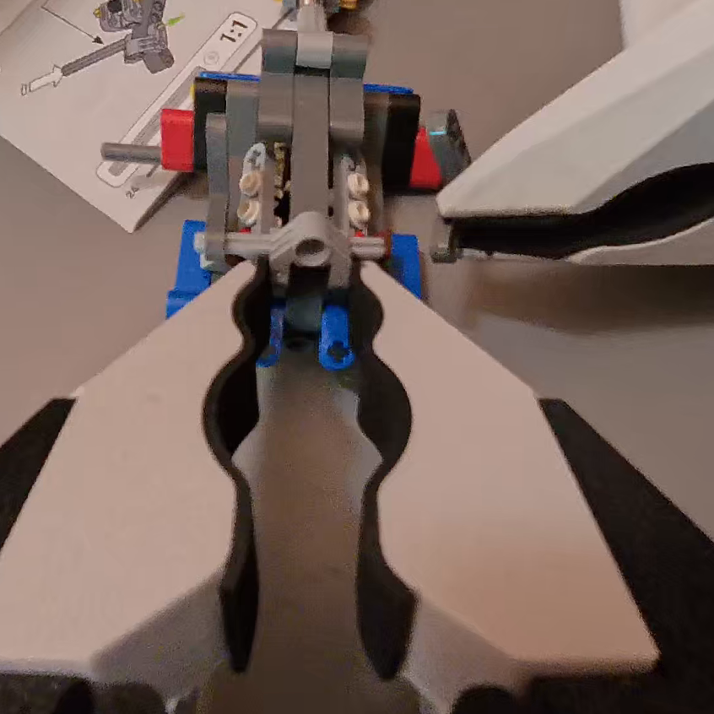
Prompt: What's the distance between point (228, 702) and point (177, 429)? Answer in cm. Tell me briefly.
Response: Straight line: 8.0 cm.

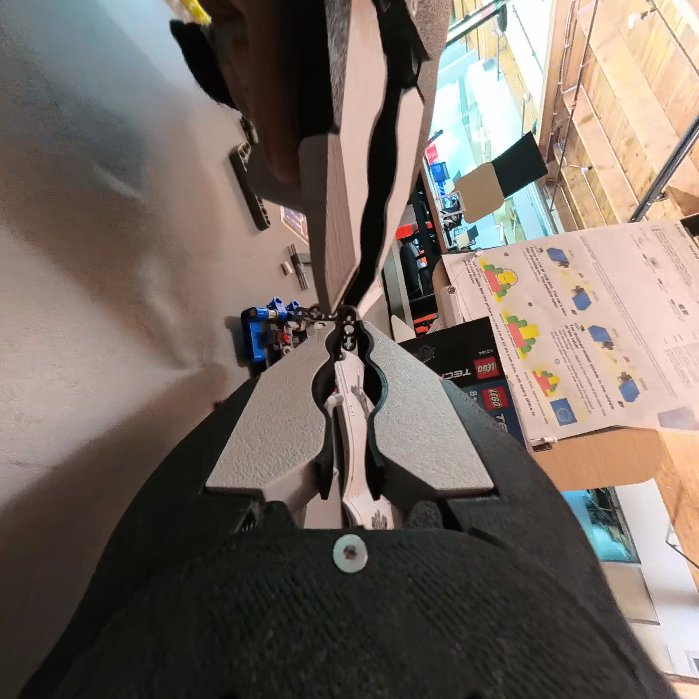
Prompt: What's the distance between point (394, 140) and point (281, 290)? Answer in cm. Tell me briefly.
Response: Straight line: 13.4 cm.

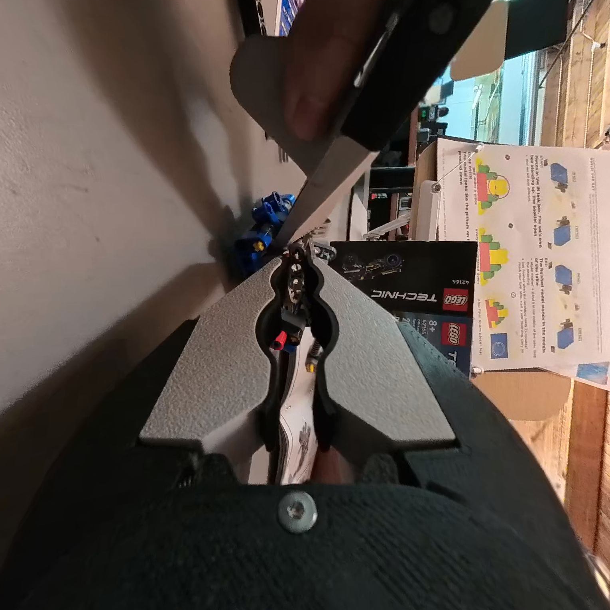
Prompt: What's the distance between point (60, 226) and point (53, 481)? Answer in cm. Tell me briefly.
Response: Straight line: 5.8 cm.

